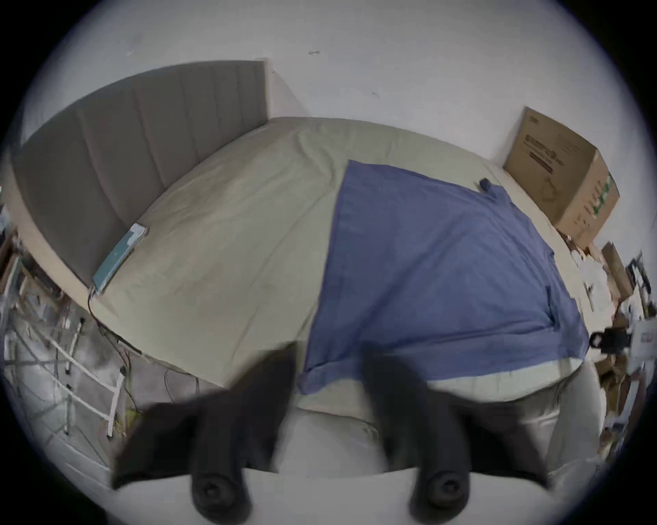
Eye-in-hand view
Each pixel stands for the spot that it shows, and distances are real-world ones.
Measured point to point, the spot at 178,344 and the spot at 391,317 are 0.253 metres apart.
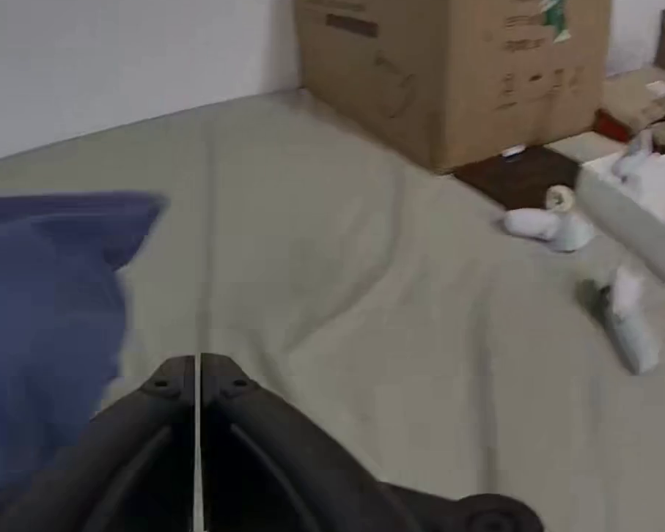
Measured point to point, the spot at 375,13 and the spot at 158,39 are 0.539 metres apart.
